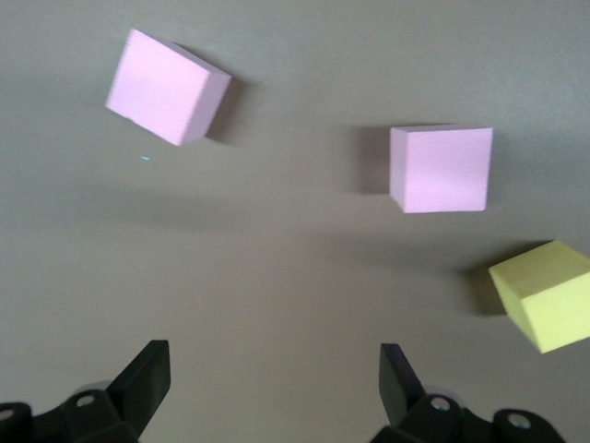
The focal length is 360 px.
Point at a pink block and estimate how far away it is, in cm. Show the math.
Position in the image: (164, 88)
Opposite edges: (118, 66), (214, 114)
Size in pixels = √((214 - 118)² + (114 - 66)²) = 107 px
Physical size ≈ 7.9 cm
Distance from the camera = focal length · physical size / size in pixels = 360 · 7.9 / 107 = 26.6 cm
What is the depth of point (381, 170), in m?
0.323
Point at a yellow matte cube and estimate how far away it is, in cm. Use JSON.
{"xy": [544, 283], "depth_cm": 29.3}
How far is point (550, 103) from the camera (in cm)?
29.4
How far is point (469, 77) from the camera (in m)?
0.293
